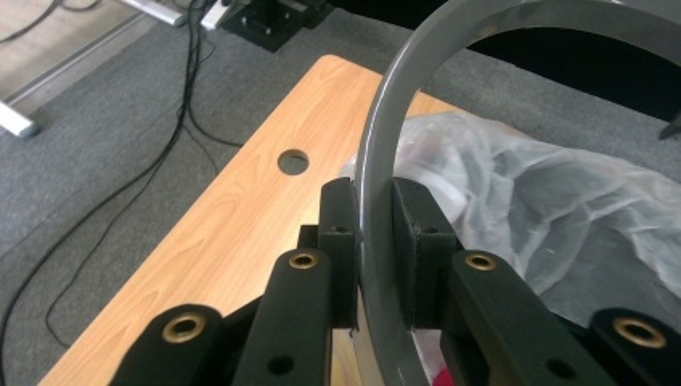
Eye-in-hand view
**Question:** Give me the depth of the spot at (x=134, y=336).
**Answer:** 41.6 cm

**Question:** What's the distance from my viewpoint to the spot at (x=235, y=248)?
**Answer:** 47.5 cm

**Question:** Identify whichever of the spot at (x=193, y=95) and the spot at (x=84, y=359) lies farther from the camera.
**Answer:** the spot at (x=193, y=95)

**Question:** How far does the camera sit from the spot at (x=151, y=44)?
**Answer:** 149.9 cm

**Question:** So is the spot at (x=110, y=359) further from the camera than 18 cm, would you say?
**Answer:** yes

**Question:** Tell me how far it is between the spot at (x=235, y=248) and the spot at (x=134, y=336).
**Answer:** 15.5 cm

